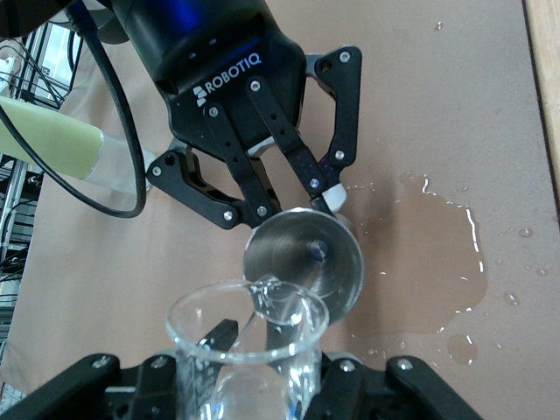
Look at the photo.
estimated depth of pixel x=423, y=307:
23.4 centimetres.
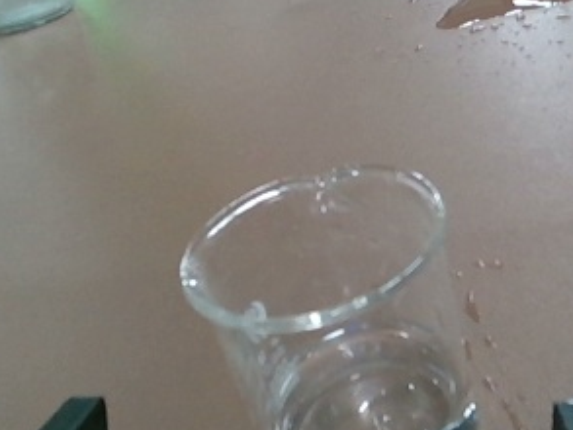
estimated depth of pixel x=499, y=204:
23.2 centimetres.
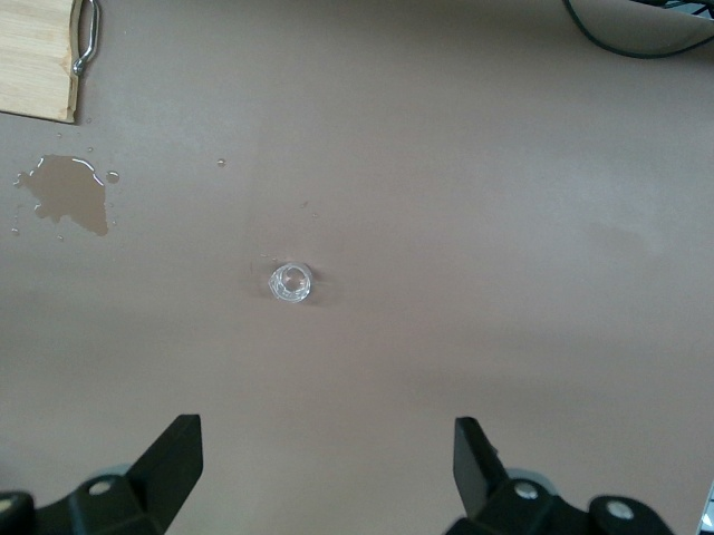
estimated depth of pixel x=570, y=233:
59.5 centimetres.
